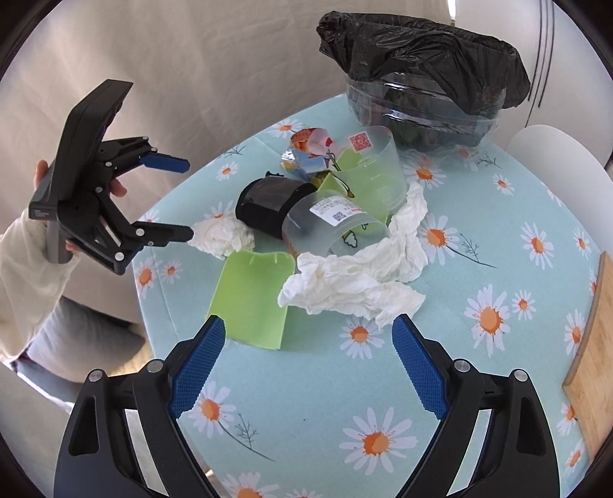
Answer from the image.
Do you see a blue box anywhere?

nope

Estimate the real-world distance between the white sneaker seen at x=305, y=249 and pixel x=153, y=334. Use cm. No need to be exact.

no white sneaker in this image

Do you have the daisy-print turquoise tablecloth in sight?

yep

